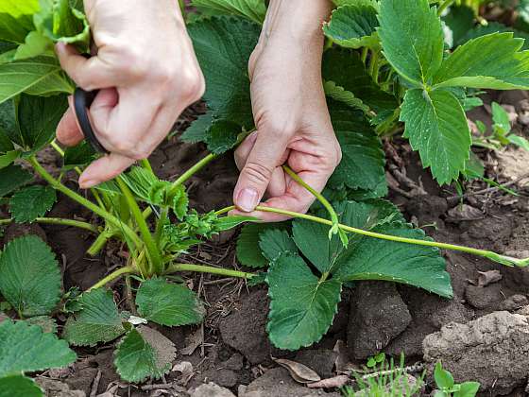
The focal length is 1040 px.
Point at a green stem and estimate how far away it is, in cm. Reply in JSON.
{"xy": [84, 201], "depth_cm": 75.9}
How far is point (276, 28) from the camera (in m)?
0.770
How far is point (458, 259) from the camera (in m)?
0.790
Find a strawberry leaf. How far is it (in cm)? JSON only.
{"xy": [437, 131], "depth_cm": 73.6}
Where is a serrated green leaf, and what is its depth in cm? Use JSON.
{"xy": [396, 261], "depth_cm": 74.1}
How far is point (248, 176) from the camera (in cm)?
73.0
